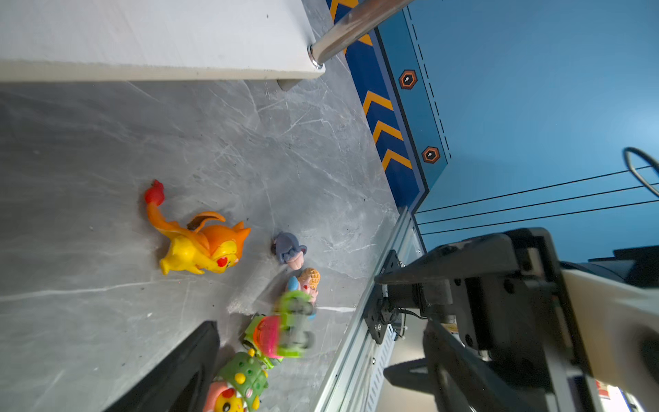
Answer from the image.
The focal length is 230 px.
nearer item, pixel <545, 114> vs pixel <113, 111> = pixel <113, 111>
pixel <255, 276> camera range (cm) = 25.1
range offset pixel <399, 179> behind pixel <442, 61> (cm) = 15.9
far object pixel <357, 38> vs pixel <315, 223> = pixel <315, 223>
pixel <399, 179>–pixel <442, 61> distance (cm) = 30.1
